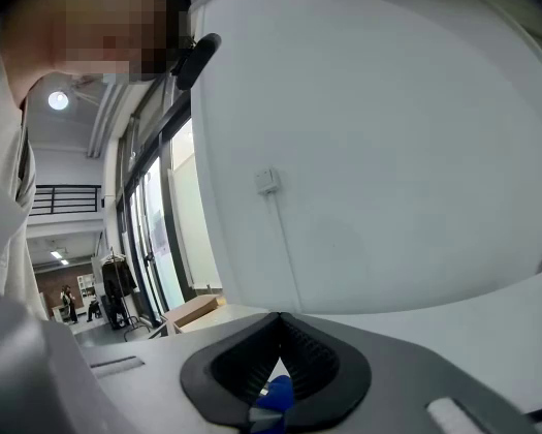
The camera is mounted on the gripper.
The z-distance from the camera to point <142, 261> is 1.86 m.
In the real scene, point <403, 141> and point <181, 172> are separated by 1.73 m, point to point.
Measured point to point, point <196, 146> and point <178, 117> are 1.14 m apart.
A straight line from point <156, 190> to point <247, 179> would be 1.70 m long.
